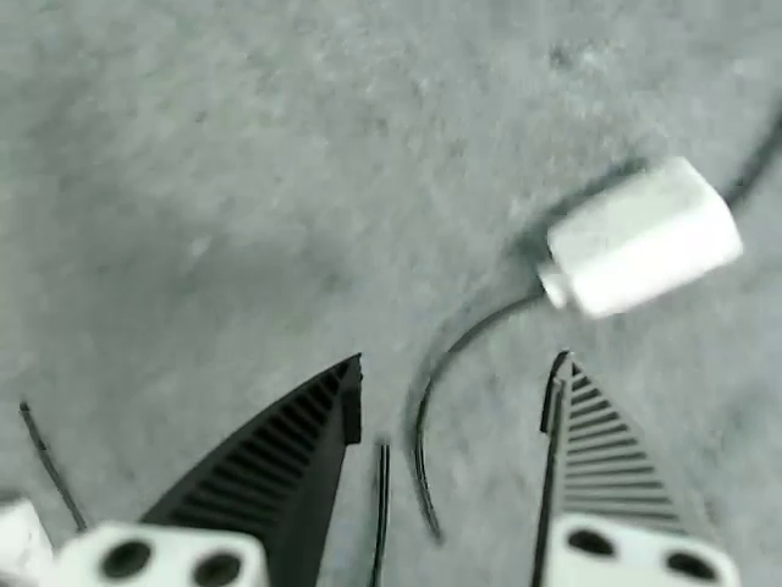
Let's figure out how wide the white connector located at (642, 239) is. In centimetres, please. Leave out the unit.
3.8

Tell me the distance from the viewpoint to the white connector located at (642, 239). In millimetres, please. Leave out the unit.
183

